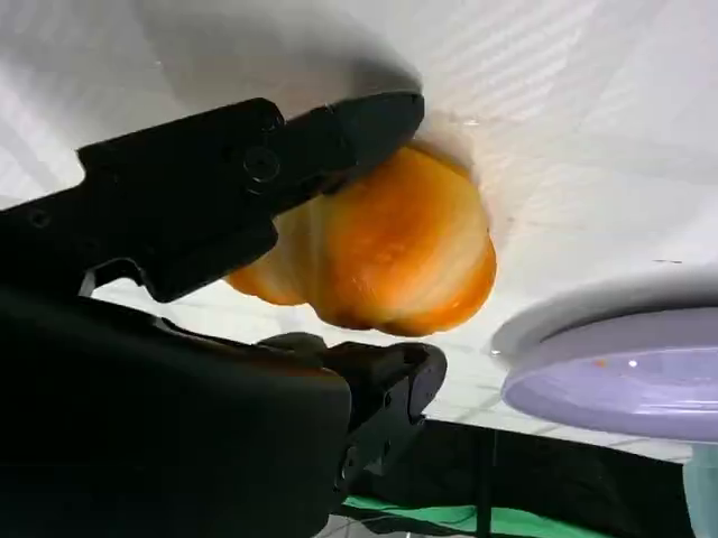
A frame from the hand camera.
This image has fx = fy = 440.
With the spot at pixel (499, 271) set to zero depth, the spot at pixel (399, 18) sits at -92 millimeters.
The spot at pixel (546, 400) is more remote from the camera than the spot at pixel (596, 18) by 205 millimeters.
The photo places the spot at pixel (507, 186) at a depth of 139 millimeters.
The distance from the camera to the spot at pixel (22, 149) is 159 millimeters.
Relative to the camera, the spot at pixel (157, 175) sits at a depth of 70 millimeters.
